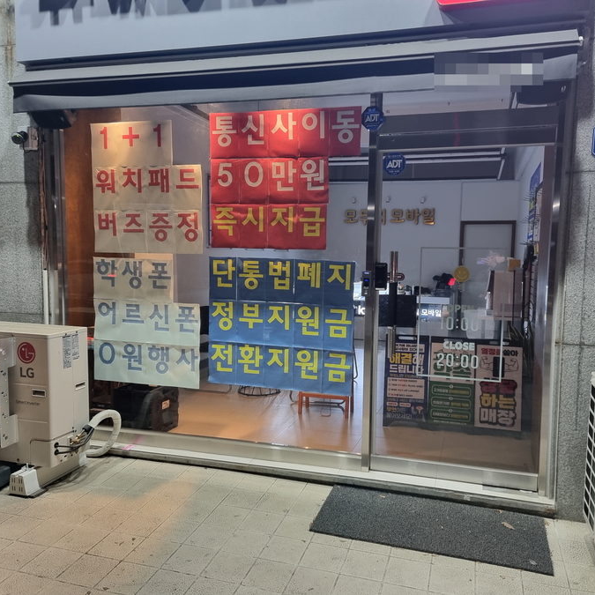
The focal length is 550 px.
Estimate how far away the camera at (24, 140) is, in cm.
366.4
